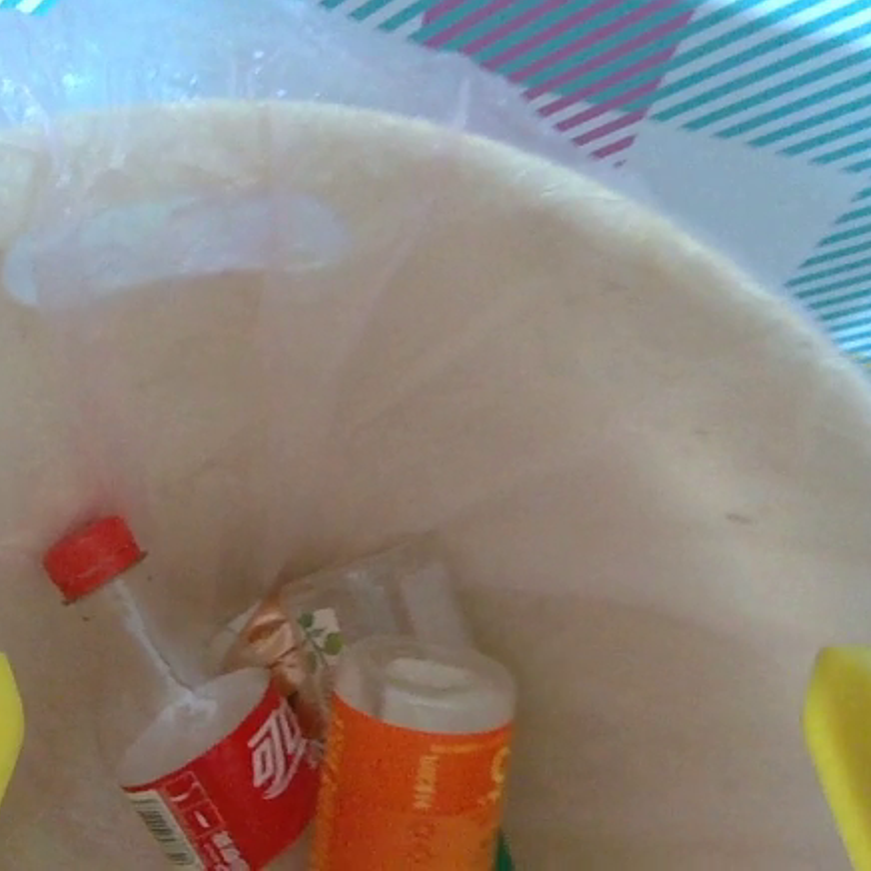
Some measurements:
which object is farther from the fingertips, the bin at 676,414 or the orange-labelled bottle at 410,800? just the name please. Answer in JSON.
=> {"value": "orange-labelled bottle"}
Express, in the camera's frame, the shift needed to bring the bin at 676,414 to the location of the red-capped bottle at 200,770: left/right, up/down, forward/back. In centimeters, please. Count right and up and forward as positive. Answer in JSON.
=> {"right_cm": -13.4, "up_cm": -11.8, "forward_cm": 6.3}
